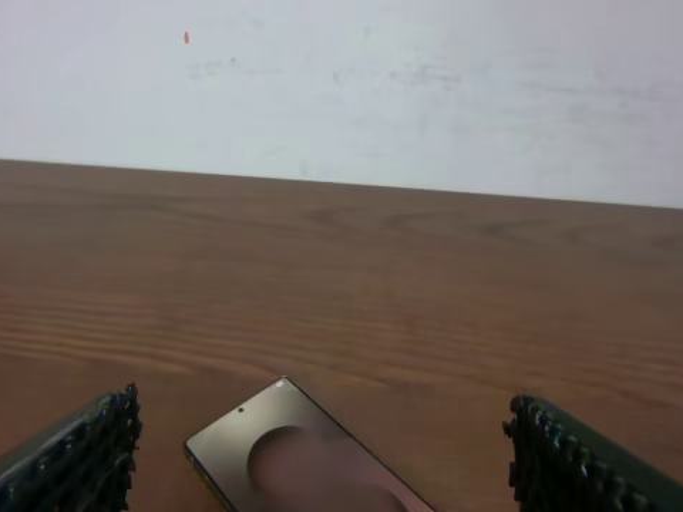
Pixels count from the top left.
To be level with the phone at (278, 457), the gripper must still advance 0.111m.
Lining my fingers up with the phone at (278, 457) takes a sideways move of 0.032m to the left.
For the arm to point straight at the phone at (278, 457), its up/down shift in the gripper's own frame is 0.142m down.
